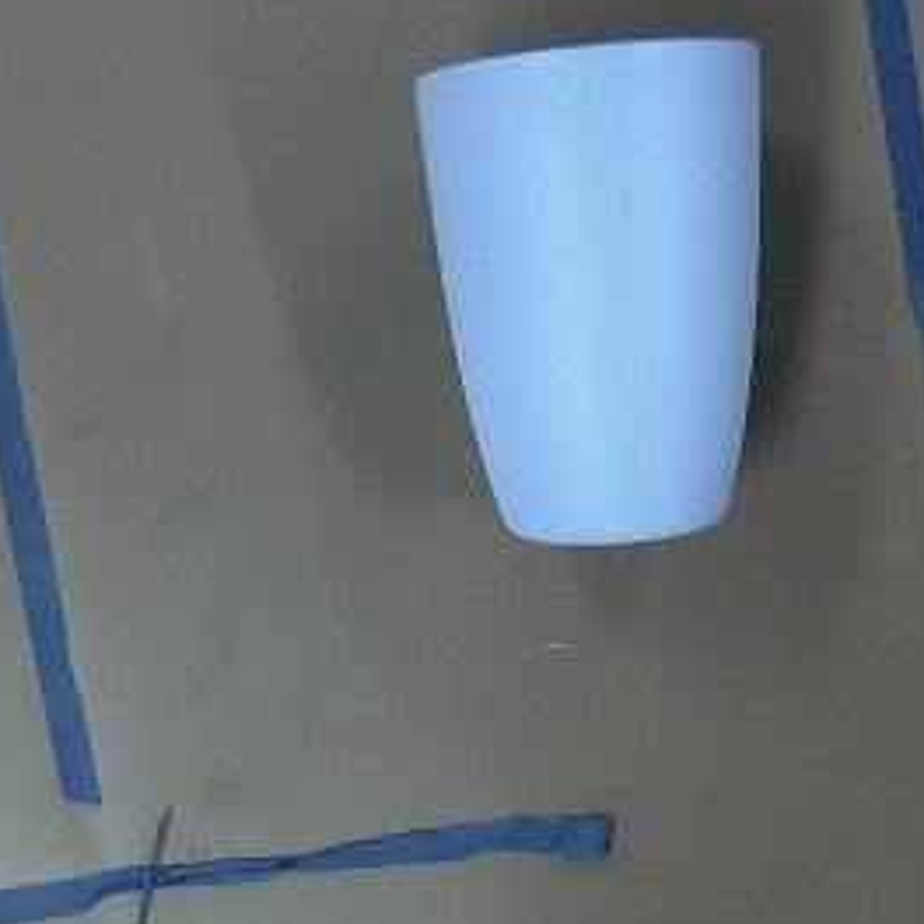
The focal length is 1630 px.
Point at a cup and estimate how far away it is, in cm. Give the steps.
Location: (589, 169)
Opposite edges: (588, 47), (588, 544)
Apparent size = 544 - 47 = 497 px
Physical size ≈ 10.7 cm
Depth = focal length × physical size / apparent size = 1630 × 10.7 / 497 = 35.1 cm
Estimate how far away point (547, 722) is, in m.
0.427
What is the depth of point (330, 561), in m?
0.423
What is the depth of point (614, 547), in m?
0.423
